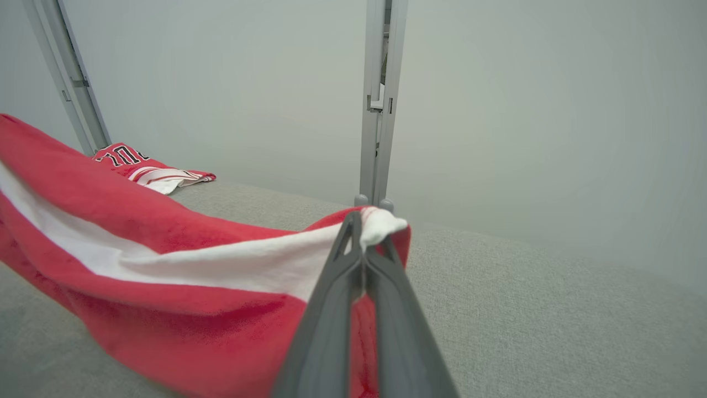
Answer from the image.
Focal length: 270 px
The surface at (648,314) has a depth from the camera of 11.1 in.
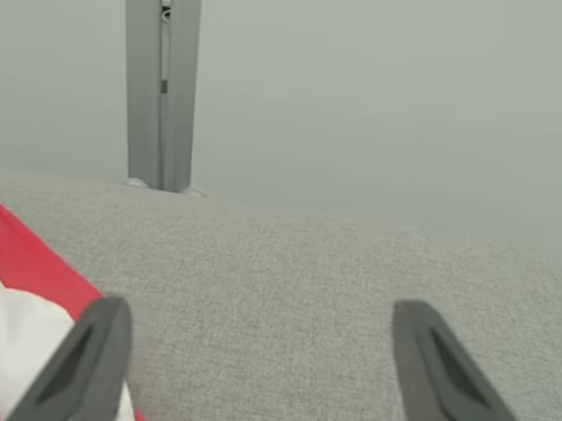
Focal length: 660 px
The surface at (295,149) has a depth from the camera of 29.7 in.
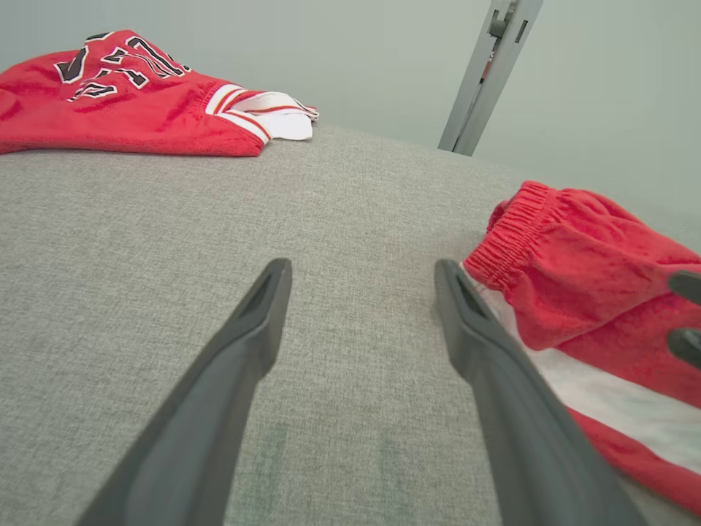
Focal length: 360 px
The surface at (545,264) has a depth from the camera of 6.3 in.
